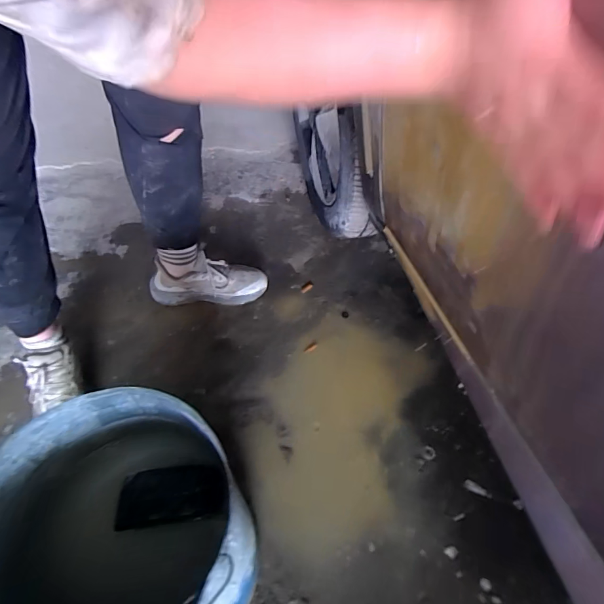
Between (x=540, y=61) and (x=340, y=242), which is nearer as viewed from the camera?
(x=540, y=61)

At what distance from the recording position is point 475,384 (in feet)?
1.486

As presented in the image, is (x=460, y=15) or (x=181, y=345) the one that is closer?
(x=460, y=15)

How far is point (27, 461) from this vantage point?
0.440 meters

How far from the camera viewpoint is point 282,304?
97.8cm

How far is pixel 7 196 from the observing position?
54.4 cm

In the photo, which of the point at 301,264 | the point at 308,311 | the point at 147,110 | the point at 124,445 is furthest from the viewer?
the point at 301,264

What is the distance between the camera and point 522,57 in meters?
0.214

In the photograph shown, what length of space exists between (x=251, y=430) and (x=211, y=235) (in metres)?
0.632

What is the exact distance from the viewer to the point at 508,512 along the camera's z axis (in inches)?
26.37

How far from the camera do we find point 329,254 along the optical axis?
1.102 metres

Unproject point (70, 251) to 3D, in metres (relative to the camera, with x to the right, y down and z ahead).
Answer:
(-0.691, -0.152, 1.127)

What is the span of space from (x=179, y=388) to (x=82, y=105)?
1.215m

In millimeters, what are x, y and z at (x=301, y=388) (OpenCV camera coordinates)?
(-1, 191, 839)

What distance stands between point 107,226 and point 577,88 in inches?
49.38

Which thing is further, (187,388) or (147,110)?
(187,388)

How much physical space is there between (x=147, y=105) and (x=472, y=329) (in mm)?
584

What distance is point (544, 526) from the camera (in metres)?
0.372

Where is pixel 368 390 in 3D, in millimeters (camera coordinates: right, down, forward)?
(146, 195, 831)

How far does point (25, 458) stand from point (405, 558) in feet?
1.928

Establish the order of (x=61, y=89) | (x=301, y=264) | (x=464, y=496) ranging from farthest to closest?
(x=61, y=89), (x=301, y=264), (x=464, y=496)

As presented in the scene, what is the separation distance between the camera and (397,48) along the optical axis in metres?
0.257

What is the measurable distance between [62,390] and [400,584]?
711 mm
